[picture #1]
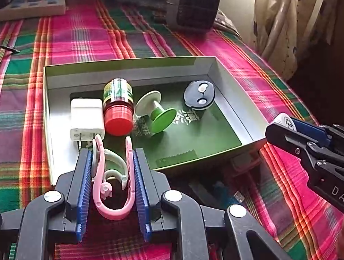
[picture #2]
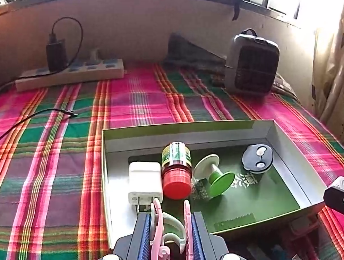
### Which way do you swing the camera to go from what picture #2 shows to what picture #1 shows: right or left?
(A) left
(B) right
(B)

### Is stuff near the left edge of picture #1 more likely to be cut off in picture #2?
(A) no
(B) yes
(A)

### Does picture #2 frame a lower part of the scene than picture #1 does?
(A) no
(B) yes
(A)

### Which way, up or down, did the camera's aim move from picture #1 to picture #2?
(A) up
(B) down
(A)

